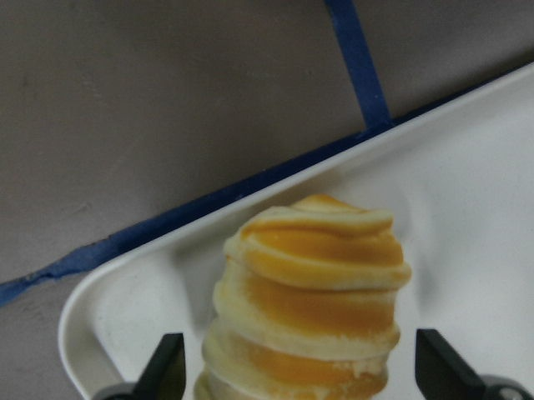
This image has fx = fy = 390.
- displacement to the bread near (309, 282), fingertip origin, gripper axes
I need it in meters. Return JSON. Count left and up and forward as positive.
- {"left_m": 0.000, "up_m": 0.038, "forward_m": -0.041}
